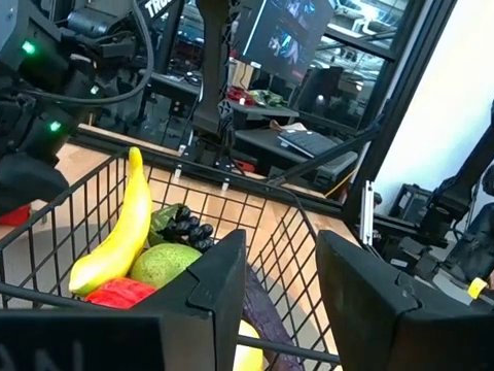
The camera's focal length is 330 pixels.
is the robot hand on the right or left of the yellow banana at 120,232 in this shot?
right
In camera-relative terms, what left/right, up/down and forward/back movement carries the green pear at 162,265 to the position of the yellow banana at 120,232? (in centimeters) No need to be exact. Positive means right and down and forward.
(-4, -3, 0)
